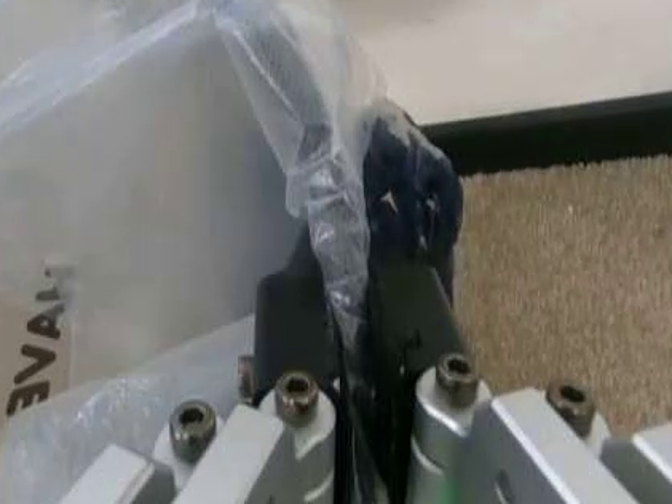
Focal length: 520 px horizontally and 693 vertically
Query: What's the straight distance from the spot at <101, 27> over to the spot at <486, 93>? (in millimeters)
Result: roughly 383 millimeters
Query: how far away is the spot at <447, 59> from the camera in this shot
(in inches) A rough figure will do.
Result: roughly 17 inches
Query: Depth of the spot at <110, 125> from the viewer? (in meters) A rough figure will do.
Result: roughly 0.13 meters
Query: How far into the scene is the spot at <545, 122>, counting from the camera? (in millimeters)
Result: roughly 467 millimeters
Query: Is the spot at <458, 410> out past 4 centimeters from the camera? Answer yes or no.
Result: yes
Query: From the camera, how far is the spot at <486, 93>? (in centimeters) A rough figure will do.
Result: roughly 45 centimeters
